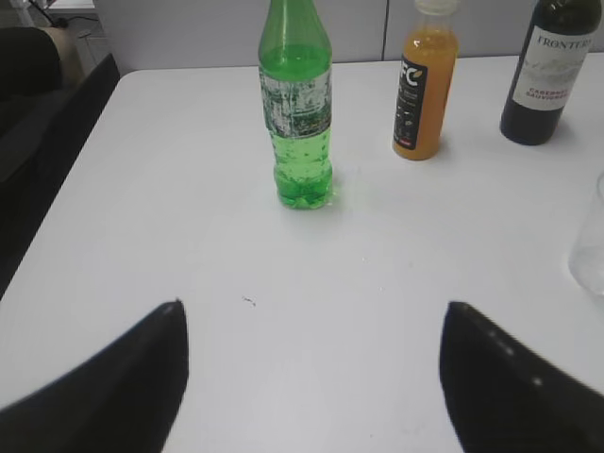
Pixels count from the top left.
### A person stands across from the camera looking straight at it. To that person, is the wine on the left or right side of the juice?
left

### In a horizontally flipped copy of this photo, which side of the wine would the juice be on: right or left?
right

